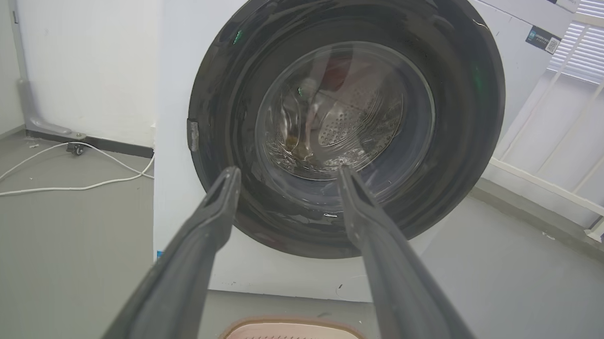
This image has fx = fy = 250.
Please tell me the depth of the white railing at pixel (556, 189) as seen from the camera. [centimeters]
~147.5 cm.
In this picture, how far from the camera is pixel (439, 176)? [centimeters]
~46.0 cm.
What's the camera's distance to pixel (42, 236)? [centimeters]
~63.1 cm.
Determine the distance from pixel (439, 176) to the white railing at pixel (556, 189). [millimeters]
~1650 mm.
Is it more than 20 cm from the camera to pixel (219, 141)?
Yep.
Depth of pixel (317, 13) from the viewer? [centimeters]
~31.9 cm.
